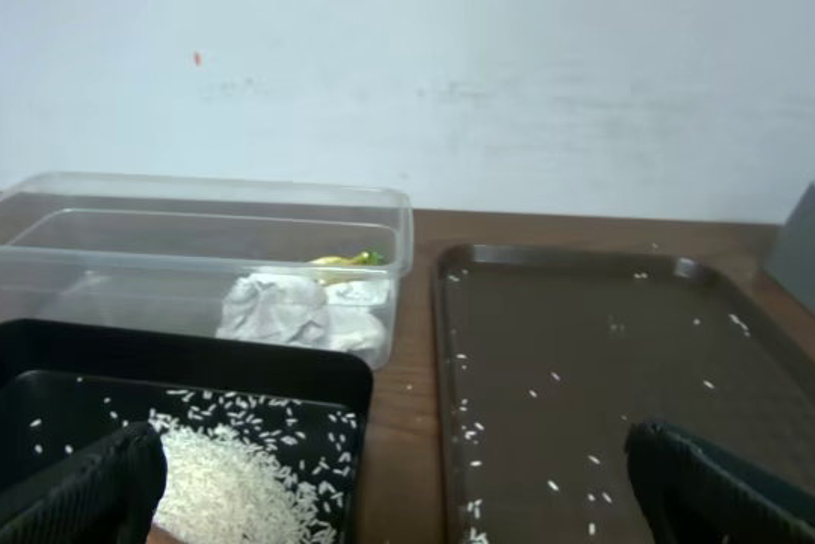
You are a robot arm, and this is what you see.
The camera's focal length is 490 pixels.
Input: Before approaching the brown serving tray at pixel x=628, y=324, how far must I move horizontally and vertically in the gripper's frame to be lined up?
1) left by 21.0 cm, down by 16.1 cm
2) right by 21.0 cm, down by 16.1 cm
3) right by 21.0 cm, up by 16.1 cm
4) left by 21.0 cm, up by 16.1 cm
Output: 2
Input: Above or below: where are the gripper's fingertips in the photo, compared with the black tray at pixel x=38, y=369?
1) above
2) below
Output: 2
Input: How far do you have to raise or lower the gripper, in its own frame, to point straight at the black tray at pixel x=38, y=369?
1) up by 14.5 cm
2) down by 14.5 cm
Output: 2
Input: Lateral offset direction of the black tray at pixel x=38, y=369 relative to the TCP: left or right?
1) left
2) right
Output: 1
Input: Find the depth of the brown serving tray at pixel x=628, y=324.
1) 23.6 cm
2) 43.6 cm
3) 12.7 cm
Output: 2
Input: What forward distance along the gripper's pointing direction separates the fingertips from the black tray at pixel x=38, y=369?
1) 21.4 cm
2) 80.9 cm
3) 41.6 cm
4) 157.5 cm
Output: 1
